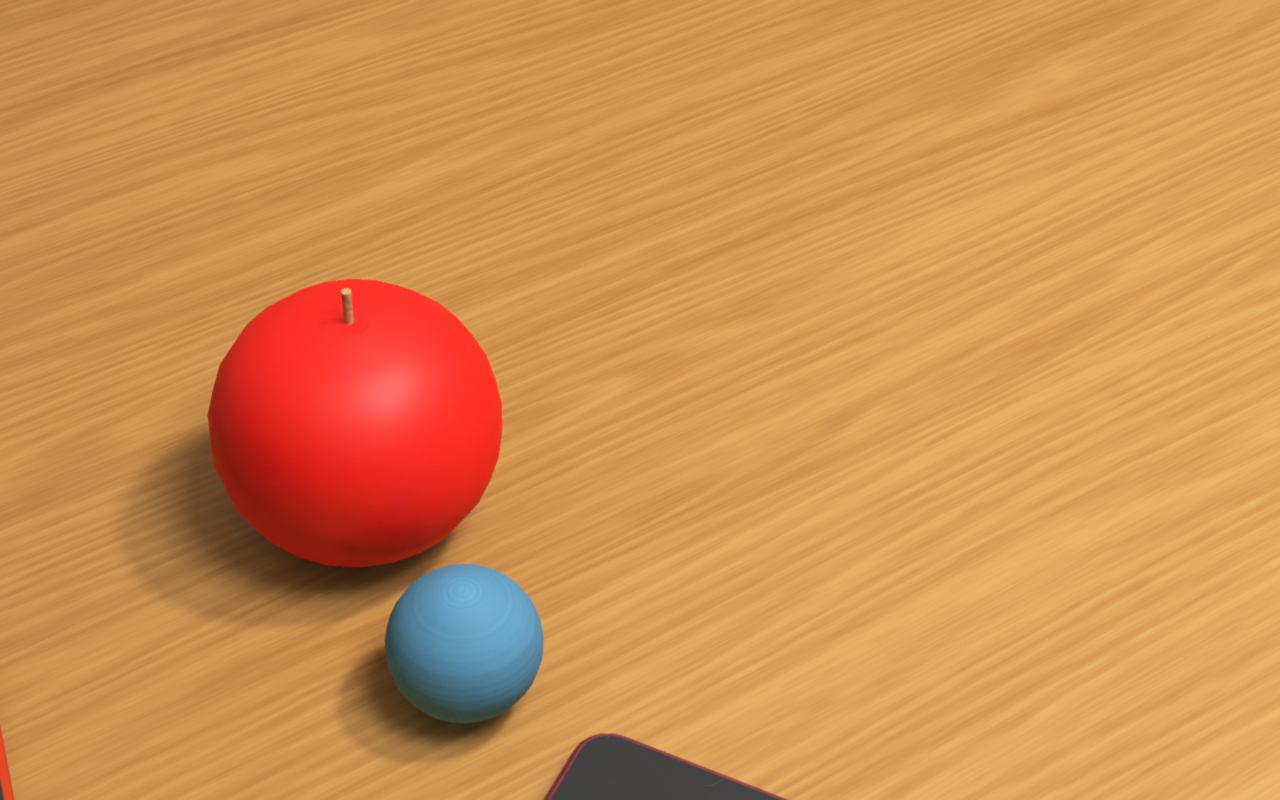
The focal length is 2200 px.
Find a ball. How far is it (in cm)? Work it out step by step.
Position in the image: (464, 643)
Edges: (464, 564), (464, 722)
Size in the image = 722 - 564 = 158 px
Physical size ≈ 3.9 cm
Distance from the camera = focal length × physical size / size in the image = 2200 × 3.9 / 158 = 54.3 cm
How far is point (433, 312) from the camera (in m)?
0.58
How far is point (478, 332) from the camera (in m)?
0.67
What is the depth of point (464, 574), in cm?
54.5
